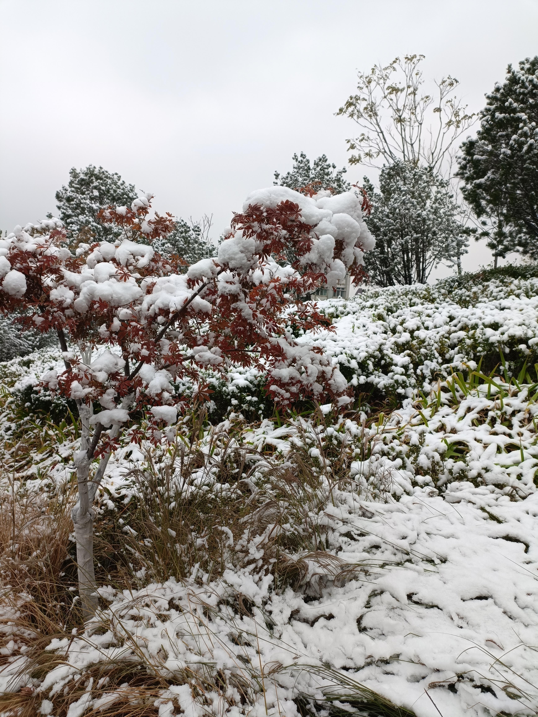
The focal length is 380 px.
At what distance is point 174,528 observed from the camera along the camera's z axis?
7.54 feet

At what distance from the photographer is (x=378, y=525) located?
2.25 m

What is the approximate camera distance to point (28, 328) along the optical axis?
2191 mm

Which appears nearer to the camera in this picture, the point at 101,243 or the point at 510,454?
the point at 101,243

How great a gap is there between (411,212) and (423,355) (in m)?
11.2

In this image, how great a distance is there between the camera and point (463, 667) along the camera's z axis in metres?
1.40

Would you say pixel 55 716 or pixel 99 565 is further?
pixel 99 565

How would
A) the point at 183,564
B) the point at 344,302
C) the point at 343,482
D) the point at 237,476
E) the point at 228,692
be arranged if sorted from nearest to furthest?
the point at 228,692 < the point at 183,564 < the point at 343,482 < the point at 237,476 < the point at 344,302

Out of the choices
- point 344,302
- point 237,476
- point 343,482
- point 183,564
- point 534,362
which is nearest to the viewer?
point 183,564

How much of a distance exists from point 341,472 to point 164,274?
1.94 m

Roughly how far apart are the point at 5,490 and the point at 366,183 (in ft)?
56.9

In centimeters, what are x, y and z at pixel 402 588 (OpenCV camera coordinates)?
(64, 111, 182)

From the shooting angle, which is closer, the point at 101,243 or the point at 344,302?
the point at 101,243

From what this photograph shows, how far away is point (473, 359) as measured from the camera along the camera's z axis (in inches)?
171

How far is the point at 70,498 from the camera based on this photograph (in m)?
2.95

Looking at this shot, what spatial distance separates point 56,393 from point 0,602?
3.72ft

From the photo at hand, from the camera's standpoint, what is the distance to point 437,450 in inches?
121

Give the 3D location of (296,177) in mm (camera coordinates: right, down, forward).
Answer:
(1220, -8175, 16938)

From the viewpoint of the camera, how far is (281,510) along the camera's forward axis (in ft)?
7.56

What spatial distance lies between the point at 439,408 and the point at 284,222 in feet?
9.01

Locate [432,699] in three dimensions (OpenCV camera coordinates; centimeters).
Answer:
(59, 123, 135)

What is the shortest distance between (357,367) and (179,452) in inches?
88.1

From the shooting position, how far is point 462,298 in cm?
653
